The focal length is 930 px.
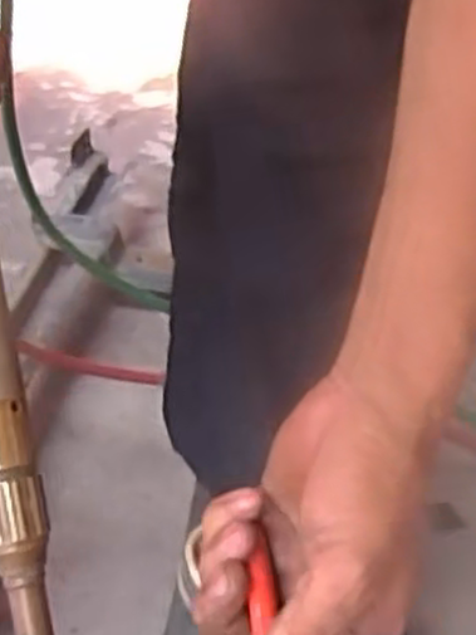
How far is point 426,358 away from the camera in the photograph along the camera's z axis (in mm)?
354

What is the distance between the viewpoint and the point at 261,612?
1.217ft

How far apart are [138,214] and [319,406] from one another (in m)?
1.102

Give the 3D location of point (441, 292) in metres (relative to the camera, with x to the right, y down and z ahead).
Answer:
(0.077, -0.010, 0.351)

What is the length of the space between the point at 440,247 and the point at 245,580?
151 millimetres

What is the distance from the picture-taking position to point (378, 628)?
360 mm

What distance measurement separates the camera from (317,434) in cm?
37.8

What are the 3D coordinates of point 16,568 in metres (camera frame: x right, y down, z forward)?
(-0.082, 0.092, 0.346)

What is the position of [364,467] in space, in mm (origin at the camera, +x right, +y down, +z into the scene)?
(47, 55, 349)

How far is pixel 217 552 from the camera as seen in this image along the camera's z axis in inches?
14.92

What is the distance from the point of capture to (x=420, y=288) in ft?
1.165

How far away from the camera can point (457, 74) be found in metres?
0.341

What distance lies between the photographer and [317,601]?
0.331 metres

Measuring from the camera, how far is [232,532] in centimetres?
38.3
